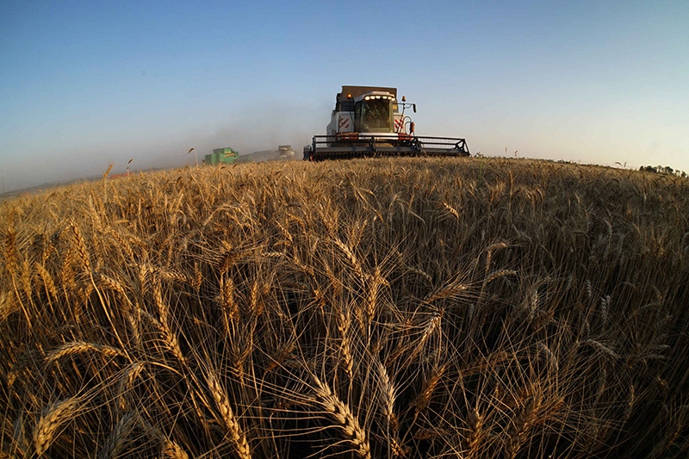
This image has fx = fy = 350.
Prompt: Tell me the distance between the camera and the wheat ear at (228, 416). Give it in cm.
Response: The camera is 27.6 cm from the wheat ear at (228, 416).

